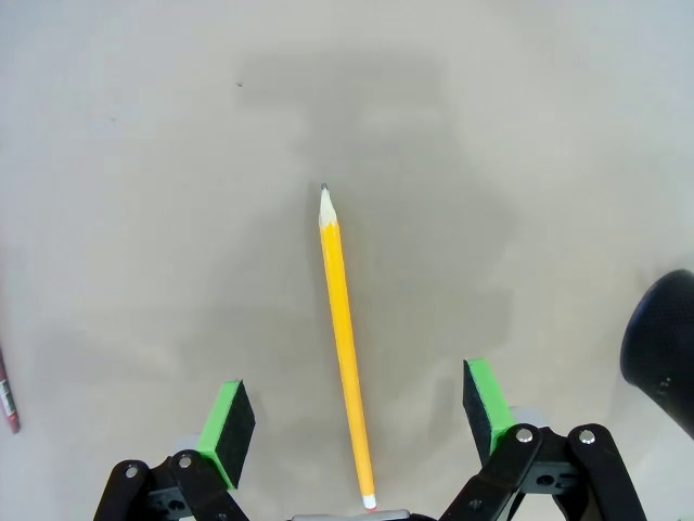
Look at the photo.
**How far does the camera sit from the spot at pixel (616, 139)? Reply in plain English.**
The camera sees the spot at pixel (616, 139) at a depth of 15.3cm.

**How far does the camera sit from the spot at pixel (513, 265)? Reply in plain English.**
The camera sees the spot at pixel (513, 265) at a depth of 16.9cm.

**How far does the camera sit from the spot at pixel (185, 81)? Reply in plain English.**
The camera sees the spot at pixel (185, 81) at a depth of 13.6cm.

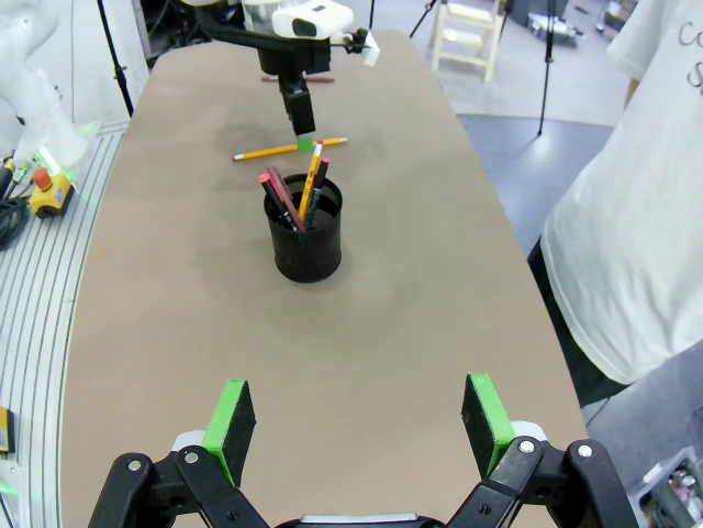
**How far does the camera sit from the spot at pixel (78, 463)? Reply in plain English.**
The camera sees the spot at pixel (78, 463) at a depth of 33.7cm.

**How far does the camera sit from the spot at pixel (535, 405)? Reply in plain English.**
The camera sees the spot at pixel (535, 405) at a depth of 39.8cm.

**How far does the camera sit from the spot at pixel (177, 394)? Reply in plain English.**
The camera sees the spot at pixel (177, 394) at a depth of 39.2cm.

